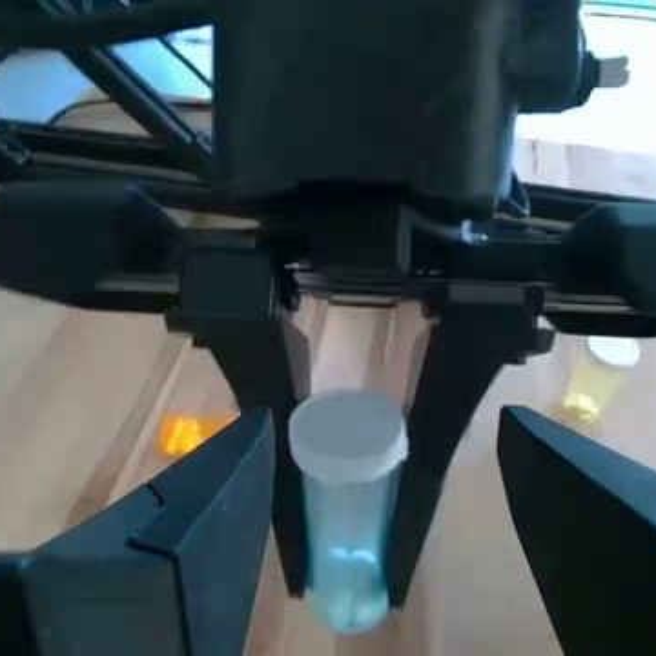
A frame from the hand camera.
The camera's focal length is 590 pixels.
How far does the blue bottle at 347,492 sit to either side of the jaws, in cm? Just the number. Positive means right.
-0.9
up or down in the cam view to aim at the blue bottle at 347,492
down
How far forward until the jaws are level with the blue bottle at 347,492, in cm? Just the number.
1.6
